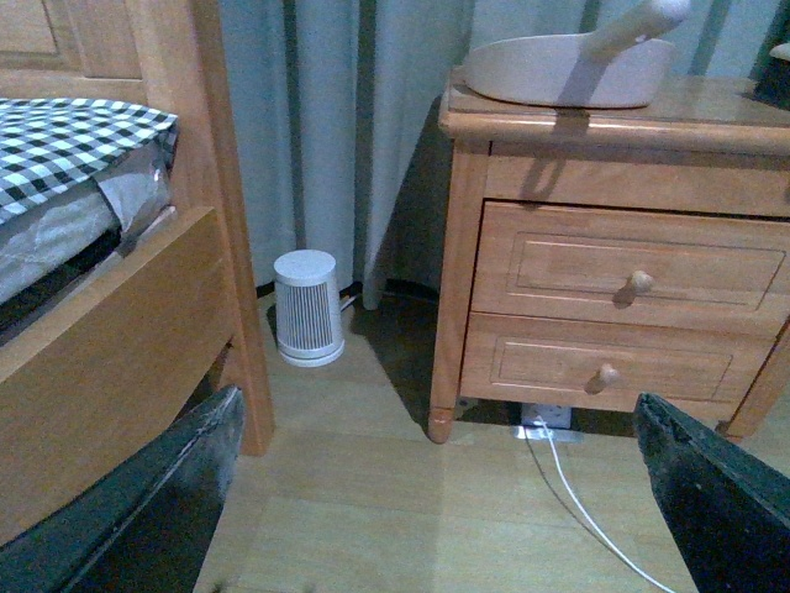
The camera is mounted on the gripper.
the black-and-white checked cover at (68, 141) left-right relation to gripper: left
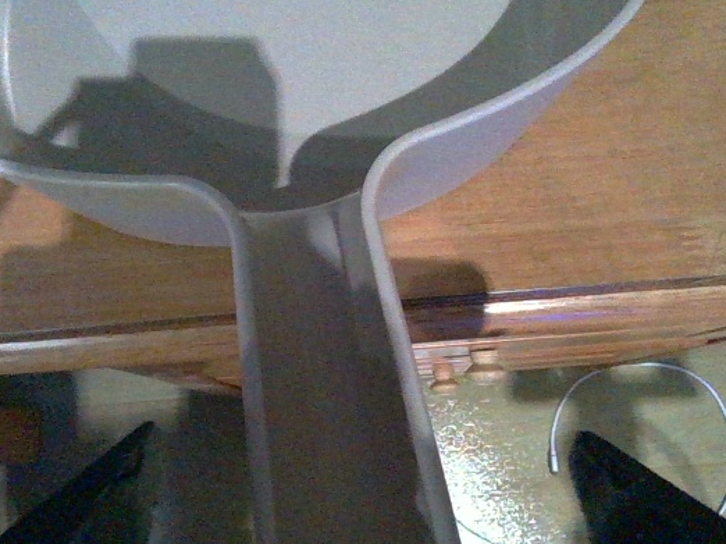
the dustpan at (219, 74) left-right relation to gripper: left
